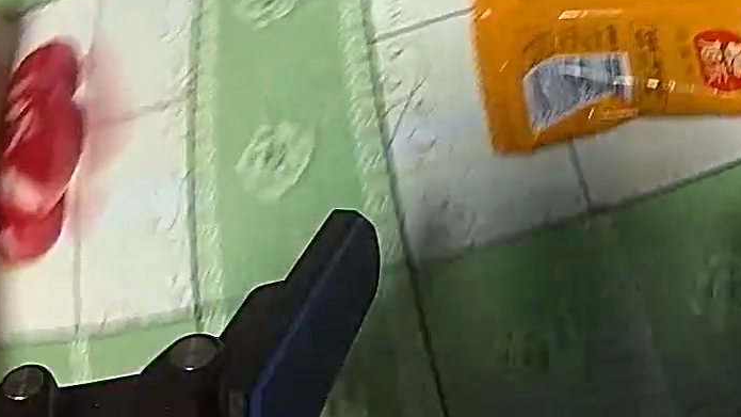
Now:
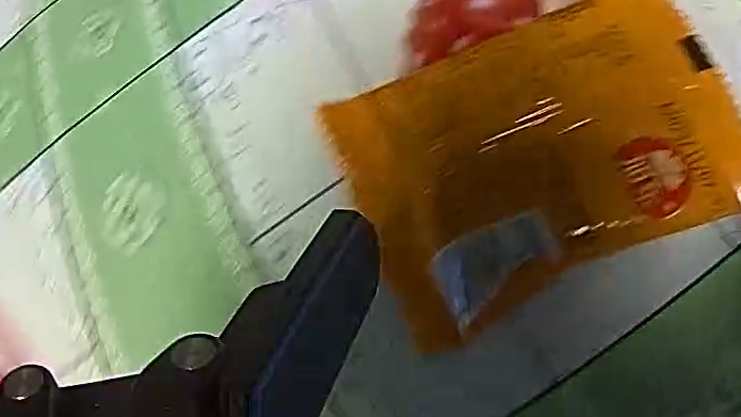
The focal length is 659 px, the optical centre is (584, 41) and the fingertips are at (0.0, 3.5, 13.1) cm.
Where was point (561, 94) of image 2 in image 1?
out of view
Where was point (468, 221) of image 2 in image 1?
[566, 50]
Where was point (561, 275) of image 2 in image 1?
[629, 120]
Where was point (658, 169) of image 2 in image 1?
[729, 56]
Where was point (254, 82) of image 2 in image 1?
out of view
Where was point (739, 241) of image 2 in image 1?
out of view
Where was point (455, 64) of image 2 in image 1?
out of view
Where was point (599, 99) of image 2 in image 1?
out of view
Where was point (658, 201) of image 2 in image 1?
[722, 80]
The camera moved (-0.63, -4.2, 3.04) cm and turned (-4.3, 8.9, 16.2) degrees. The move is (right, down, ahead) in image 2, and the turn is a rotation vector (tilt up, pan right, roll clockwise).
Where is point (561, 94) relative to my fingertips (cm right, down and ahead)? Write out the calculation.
Match in image 1: out of view, so can't triangulate
Depth ≈ 14.6 cm
Right of the camera = (x − centre x) × depth ÷ focal length = (561 − 584) × 14.6 ÷ 659 = -0.5 cm
Down from the camera = (y − centre y) × depth ÷ focal length = (94 − 41) × 14.6 ÷ 659 = 1.2 cm
Offset = (right, down, depth) − fingertips = (-0.5, 1.2, 14.6) − (0.0, 3.5, 13.1) = (-0.5, -2.3, 1.5) cm
Would closing now pinch that exact spot? no
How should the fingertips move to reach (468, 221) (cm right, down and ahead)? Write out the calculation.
Match in image 1: (566, 50)
Lens distortion: small
Corrected for the turn = (566, 50) rotated by (4.3, -8.9, -16.2) degrees = (460, 20)
Parallax in y = 20 − 221 = -201 px
Pixels from centre = 20 − 41 = -21 px
Depth = (focal length × move down − pixels from centre × move ahead) ÷ parallax = (659 × (-4.2) − (-21) × 3.04) ÷ (-201) = (-2767.8 − (-63.84)) ÷ (-201) = -2703.96 ÷ (-201) = 13.5 cm
Right of the camera ≈ -2.5 cm
Down from the camera ≈ 3.8 cm
Offset = (right, down, depth) − fingertips = (-2.5, 3.8, 13.5) − (0.0, 3.5, 13.1) = (-2.5, 0.3, 0.4) cm
Would closing now pinch that exact spot? maybe
